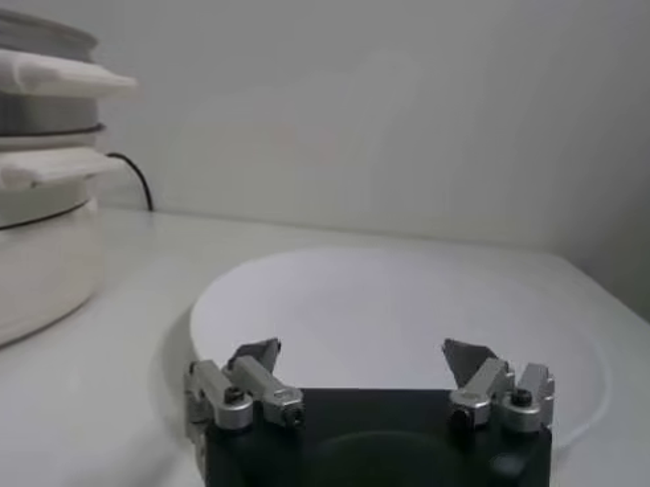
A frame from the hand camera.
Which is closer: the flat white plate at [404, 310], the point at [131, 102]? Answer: the flat white plate at [404, 310]
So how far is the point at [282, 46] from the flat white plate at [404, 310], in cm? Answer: roughly 39.9 cm
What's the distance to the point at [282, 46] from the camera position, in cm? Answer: roughly 59.1 cm
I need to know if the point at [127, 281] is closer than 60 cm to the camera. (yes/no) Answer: yes
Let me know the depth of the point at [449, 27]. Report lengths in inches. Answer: roughly 22.0 in
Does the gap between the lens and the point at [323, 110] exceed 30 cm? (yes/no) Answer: yes
